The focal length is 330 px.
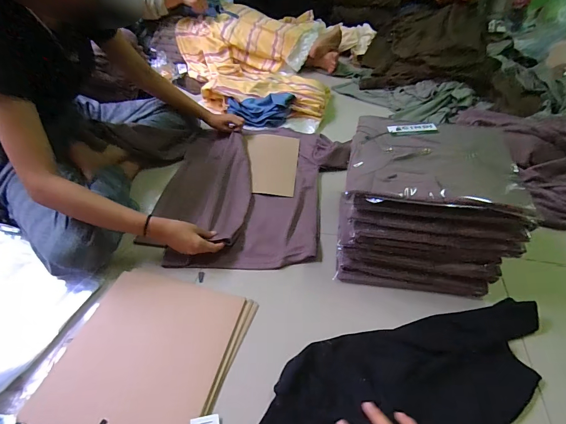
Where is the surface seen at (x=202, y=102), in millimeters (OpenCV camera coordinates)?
(-291, -396, 1190)

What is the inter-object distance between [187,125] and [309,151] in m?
0.39

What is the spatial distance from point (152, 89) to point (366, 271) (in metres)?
0.76

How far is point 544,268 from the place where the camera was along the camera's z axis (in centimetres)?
72.8

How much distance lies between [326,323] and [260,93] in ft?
2.62

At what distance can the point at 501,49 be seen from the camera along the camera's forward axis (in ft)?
4.53

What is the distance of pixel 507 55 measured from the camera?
135.8 cm

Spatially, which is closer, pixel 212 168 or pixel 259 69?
pixel 212 168

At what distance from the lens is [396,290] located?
65.8cm

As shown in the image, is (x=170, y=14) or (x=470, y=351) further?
(x=170, y=14)

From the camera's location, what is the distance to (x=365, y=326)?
57.9 centimetres

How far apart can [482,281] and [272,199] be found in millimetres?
474

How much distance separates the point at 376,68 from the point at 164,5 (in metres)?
0.92

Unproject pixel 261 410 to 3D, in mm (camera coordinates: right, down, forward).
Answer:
(-32, 290, 482)

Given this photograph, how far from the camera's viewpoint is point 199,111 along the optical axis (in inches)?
37.79

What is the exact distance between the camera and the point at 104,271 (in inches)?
25.81

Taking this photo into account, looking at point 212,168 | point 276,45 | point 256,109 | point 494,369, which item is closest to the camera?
point 494,369

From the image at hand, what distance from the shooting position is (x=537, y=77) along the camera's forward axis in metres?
1.18

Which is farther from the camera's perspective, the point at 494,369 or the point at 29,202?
the point at 29,202

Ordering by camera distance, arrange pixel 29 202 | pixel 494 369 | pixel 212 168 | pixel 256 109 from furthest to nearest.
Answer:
1. pixel 256 109
2. pixel 212 168
3. pixel 29 202
4. pixel 494 369

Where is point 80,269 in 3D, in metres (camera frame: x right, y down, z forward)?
(-0.387, 0.111, 0.631)

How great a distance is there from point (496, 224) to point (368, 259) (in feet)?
0.70

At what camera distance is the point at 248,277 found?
0.66 metres
